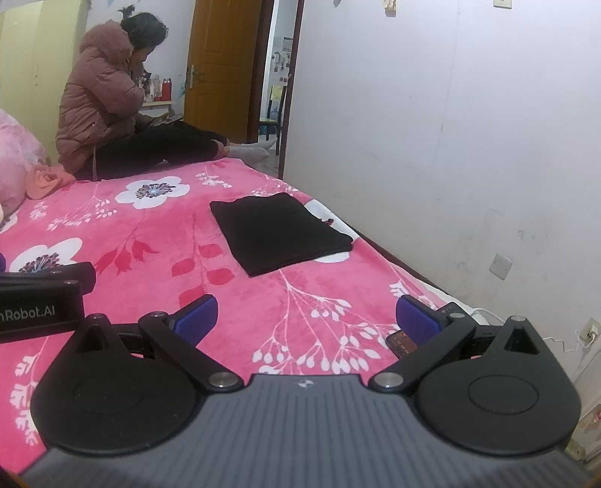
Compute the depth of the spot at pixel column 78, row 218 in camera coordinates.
Around 21.3 inches.
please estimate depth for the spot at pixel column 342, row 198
Around 65.2 inches.
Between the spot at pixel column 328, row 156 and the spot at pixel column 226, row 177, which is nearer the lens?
The spot at pixel column 226, row 177.
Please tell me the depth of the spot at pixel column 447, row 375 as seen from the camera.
Around 2.2 inches.
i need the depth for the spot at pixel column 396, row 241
Around 54.9 inches.
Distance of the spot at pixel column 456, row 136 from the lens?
Around 39.1 inches.
